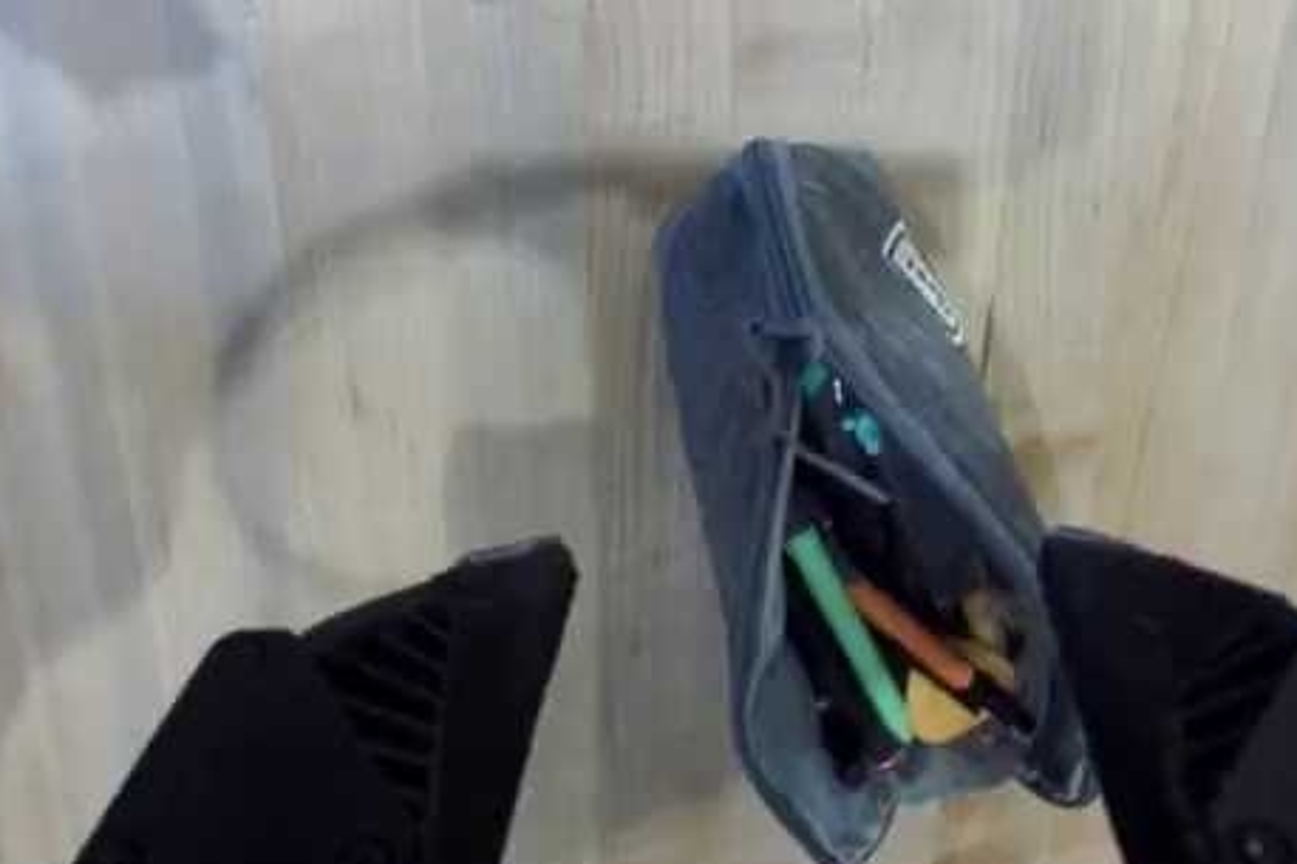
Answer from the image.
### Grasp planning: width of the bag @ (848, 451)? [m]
0.091

